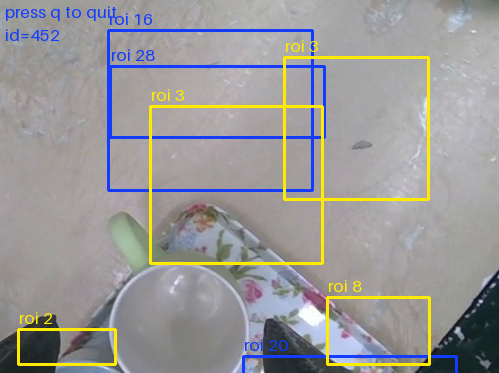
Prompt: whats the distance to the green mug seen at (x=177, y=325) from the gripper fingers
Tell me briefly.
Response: The green mug seen at (x=177, y=325) is 16.1cm away.

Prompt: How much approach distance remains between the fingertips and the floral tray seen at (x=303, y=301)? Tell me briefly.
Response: Still 14.2cm.

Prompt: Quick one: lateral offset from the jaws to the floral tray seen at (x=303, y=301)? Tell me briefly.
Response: Estimate: 9.7cm to the right.

